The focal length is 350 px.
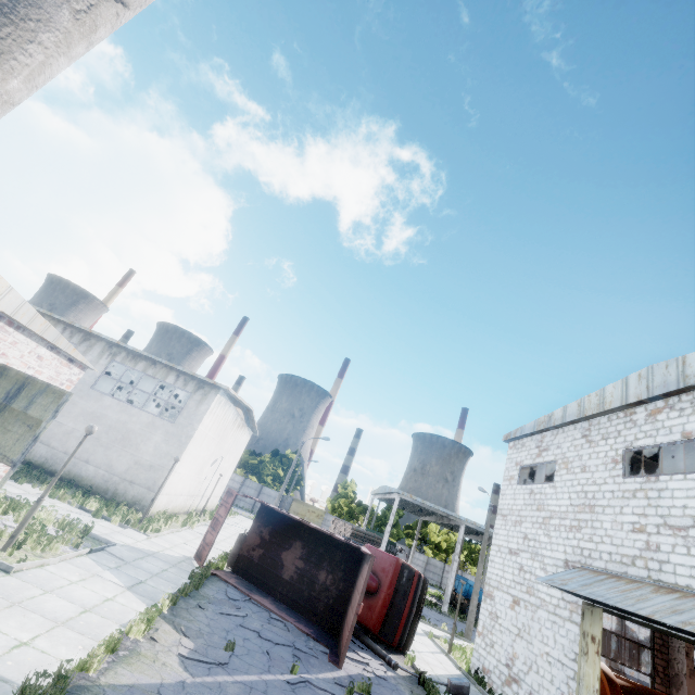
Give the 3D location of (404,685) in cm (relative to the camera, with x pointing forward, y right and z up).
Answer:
(1123, 184, -1094)

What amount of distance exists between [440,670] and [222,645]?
10.7 metres

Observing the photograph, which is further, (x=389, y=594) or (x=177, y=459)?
(x=177, y=459)

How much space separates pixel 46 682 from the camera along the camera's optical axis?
541cm

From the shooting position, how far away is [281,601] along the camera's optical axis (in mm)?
13852

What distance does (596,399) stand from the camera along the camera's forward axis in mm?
14289

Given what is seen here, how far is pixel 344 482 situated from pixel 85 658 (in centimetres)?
7124

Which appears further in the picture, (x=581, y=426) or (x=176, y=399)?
(x=176, y=399)

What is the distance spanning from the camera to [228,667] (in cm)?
798

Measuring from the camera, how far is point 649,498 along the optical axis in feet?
35.3

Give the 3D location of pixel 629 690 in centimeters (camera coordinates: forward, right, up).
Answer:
(1254, 1017, -1236)

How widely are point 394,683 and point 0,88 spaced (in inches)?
610

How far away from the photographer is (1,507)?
36.1 feet

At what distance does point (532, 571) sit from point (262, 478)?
153 ft

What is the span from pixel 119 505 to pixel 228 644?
13121 mm

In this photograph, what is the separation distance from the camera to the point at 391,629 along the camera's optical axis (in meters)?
14.1

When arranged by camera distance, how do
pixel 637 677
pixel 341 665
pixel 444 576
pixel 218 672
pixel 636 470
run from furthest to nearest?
pixel 444 576 > pixel 637 677 > pixel 636 470 > pixel 341 665 > pixel 218 672

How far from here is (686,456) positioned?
48.8 ft

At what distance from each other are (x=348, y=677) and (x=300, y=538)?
550 centimetres

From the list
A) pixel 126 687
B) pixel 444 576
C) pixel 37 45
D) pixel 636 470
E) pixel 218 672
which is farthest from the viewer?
pixel 444 576

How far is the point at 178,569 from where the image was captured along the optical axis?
513 inches

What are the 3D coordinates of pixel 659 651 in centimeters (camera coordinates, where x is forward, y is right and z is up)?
(1672, 1502, -1460)

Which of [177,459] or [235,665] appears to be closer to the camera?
[235,665]
